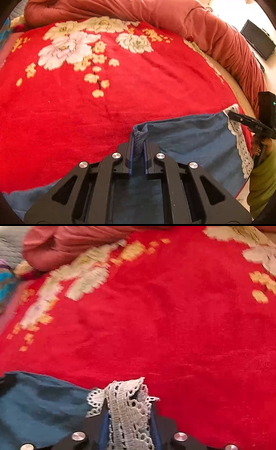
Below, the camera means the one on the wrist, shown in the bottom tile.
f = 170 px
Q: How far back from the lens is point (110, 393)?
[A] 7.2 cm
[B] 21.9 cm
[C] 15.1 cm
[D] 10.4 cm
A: D
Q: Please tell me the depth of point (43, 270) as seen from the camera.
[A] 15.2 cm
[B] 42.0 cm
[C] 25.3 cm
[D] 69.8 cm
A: D
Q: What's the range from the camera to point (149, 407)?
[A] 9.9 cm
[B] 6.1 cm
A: A
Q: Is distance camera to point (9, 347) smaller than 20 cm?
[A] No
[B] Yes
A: A
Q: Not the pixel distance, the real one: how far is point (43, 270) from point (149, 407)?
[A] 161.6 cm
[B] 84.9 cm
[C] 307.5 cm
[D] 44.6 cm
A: B
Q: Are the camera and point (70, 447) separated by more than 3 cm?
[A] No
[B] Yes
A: B
